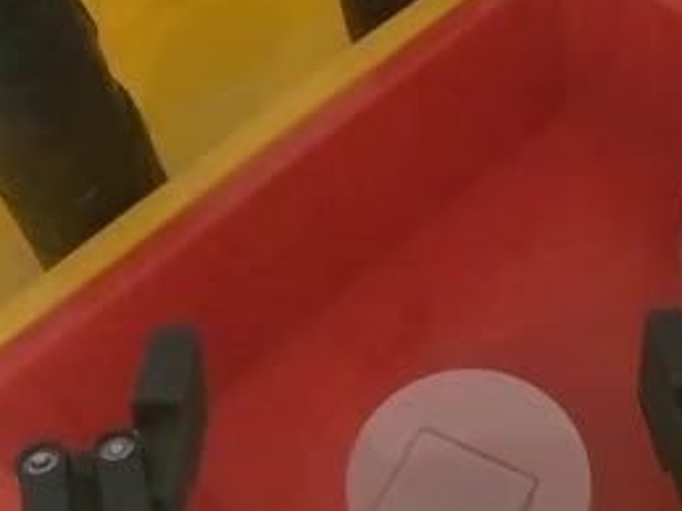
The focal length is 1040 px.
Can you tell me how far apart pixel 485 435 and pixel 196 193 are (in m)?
0.12

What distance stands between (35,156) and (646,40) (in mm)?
186

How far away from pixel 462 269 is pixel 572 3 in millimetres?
95

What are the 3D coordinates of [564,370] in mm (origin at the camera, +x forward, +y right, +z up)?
(312, 67, -34)

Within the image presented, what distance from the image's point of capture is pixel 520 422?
0.21 metres

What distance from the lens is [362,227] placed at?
0.33 metres

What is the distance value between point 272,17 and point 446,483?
272mm

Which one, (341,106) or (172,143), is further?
(172,143)

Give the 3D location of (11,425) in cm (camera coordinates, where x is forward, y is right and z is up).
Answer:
(26.9, -8.3, -4.2)

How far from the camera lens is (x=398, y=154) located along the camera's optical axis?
1.054 ft

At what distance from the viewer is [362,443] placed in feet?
0.72

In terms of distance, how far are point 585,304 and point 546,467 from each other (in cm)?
12.4

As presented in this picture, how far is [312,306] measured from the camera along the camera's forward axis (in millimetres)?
334

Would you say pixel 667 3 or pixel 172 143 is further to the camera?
pixel 172 143

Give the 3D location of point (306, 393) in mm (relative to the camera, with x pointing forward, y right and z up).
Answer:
(326, -10, -42)

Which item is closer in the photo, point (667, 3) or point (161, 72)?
point (667, 3)

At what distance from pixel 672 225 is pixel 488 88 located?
7.4 centimetres

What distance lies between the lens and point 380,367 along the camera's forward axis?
326 millimetres

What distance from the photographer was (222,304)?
0.30m

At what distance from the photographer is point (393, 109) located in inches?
12.14

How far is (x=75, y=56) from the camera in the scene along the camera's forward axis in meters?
0.27
